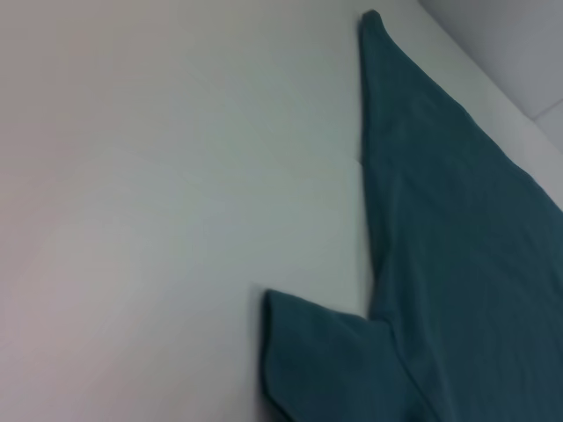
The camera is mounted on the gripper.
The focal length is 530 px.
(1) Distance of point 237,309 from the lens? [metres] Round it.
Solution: 0.23 m.
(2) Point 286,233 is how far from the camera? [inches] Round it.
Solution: 11 in.
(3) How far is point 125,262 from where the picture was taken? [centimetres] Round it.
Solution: 20 cm.
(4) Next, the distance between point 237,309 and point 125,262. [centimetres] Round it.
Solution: 5 cm.
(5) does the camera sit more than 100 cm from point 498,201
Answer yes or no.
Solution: No.
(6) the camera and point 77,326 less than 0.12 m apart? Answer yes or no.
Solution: No.
